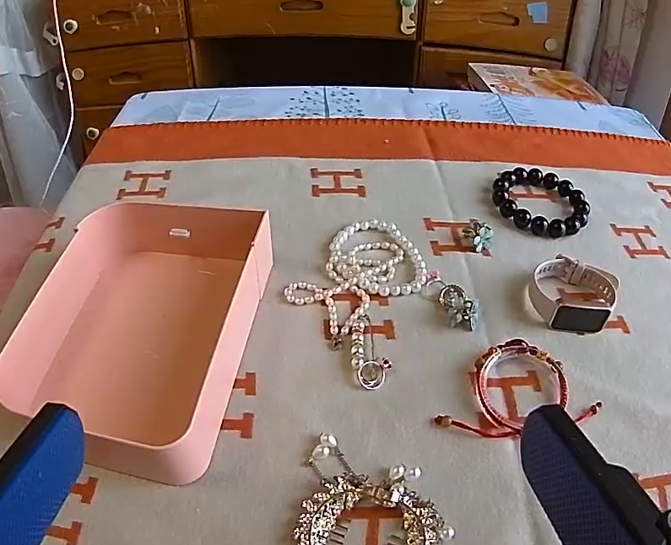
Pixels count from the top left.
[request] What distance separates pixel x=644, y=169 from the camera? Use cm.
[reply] 48.5
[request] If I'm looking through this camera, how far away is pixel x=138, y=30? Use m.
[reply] 0.999
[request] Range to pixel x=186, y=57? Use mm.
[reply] 1056
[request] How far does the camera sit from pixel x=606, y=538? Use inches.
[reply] 2.8
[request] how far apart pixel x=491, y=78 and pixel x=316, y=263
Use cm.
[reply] 66.8
